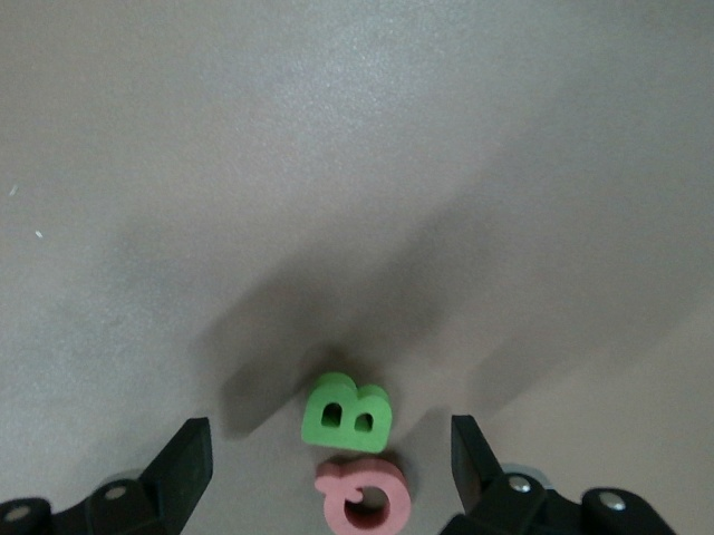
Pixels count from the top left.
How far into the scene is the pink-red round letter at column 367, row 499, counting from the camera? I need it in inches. It's roughly 6.6 in from the lens.
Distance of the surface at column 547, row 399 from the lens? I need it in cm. Looks like 16.4 cm.
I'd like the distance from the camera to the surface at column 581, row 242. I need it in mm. Roughly 153 mm from the viewpoint.
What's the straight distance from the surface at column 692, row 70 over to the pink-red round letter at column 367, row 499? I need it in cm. About 19.2 cm, straight-line.
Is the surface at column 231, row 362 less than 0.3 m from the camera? Yep
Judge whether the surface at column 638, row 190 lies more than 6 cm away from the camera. Yep
